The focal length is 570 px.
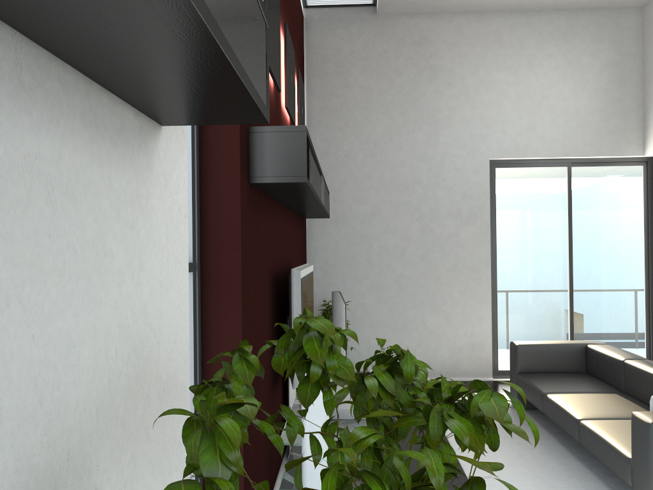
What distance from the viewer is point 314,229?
698cm

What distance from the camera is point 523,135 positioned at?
6888 millimetres

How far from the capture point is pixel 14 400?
877 mm

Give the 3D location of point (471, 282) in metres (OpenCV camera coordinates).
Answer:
(1.77, 0.46, 6.90)

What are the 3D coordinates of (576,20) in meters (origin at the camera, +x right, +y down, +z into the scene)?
(3.03, -2.72, 6.87)

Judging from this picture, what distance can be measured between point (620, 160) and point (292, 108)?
4.43 metres

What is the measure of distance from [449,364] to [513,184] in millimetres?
2357

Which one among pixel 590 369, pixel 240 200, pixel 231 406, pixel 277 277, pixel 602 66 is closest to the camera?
pixel 231 406

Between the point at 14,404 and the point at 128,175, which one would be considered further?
the point at 128,175

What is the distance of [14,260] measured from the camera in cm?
88

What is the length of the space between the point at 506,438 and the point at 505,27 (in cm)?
483

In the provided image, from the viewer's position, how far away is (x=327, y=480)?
733mm

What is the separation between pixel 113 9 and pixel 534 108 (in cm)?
683

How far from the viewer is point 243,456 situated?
9.00ft

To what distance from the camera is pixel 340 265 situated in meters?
6.97

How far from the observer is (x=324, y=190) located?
17.6 feet

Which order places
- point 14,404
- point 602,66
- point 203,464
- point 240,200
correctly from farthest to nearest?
point 602,66, point 240,200, point 14,404, point 203,464

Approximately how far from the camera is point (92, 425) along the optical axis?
114cm

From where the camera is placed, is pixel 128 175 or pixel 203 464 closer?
pixel 203 464

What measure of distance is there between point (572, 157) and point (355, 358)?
3.61 meters

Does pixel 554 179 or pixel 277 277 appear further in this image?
pixel 554 179

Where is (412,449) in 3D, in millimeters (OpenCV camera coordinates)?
(698, 1651, 4567)

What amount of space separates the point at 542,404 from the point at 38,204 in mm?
4741
